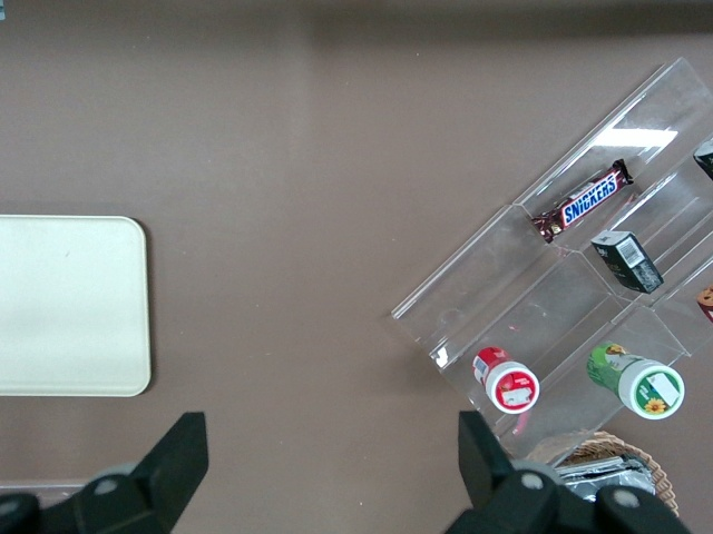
Say whether pixel (359, 122) is located less than 10 inches from the camera that shot this. Return a boolean.
False
Report the point-to-point distance between pixel (176, 256) and pixel (450, 156). [inches]
Around 15.8 inches.
I'm wondering how far pixel (248, 166) is from pixel (211, 152). [inches]
Around 2.1 inches.
Calculate the distance from pixel (548, 382) to pixel (359, 122). [inches]
Around 17.0 inches.
